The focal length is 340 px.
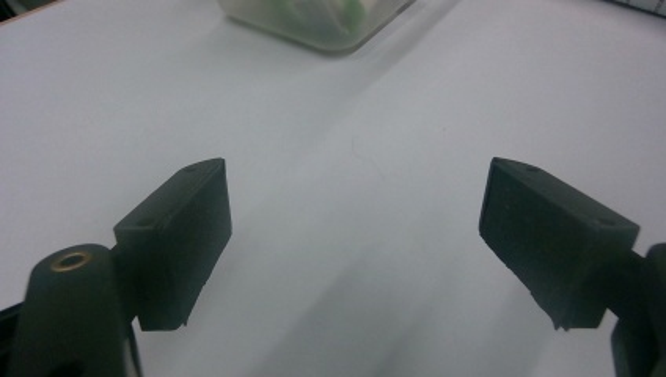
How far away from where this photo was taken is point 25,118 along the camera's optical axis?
218 millimetres

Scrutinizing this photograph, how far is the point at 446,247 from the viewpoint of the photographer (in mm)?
144

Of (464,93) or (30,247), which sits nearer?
(30,247)

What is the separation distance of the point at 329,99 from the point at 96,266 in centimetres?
16.4

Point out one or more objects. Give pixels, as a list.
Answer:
- clear tub (314, 19)

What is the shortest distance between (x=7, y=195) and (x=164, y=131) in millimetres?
84

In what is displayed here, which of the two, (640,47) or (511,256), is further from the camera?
(640,47)

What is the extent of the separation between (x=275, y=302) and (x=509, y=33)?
0.781 feet

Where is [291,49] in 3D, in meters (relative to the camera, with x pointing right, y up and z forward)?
(-0.030, 0.100, 0.245)

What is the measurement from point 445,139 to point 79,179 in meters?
0.197

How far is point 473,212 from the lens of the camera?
15.3 cm

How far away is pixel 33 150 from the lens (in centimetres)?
19.9

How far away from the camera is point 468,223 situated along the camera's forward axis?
150mm

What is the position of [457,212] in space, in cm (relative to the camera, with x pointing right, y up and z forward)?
(5.6, -1.1, 15.3)

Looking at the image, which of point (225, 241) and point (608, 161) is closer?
point (225, 241)

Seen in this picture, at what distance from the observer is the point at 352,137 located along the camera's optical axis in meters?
0.187

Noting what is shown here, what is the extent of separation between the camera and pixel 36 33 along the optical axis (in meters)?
0.288

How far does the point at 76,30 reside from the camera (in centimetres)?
28.6
